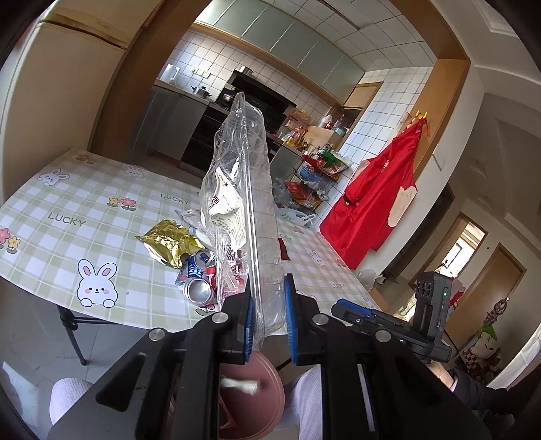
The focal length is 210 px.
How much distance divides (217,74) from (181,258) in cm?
266.5

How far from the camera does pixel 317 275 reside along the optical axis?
69.1cm

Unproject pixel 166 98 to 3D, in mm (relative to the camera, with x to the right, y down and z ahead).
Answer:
(-852, -1049, 1340)

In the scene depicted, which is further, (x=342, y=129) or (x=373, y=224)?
(x=342, y=129)

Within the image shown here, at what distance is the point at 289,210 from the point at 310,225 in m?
0.230

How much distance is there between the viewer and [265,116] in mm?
2400

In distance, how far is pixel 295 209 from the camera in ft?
6.278

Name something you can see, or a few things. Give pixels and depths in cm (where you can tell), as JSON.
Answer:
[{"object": "pink bin", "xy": [250, 399]}, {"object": "clear plastic clamshell box", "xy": [241, 210]}, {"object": "red apron", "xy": [378, 199], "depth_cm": 103.7}]

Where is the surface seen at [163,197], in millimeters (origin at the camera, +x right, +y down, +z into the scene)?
(-310, -80, 556)

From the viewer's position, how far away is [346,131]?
6.601 feet

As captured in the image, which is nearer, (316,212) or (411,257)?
(316,212)

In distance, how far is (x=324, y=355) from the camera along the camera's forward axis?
64mm

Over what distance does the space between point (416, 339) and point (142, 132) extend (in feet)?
5.909

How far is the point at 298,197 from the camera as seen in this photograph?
190.8 cm

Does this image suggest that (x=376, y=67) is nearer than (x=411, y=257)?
Yes

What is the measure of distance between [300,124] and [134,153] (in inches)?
81.07

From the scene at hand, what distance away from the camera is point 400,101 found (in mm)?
1367

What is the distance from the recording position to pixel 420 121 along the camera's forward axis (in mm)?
948
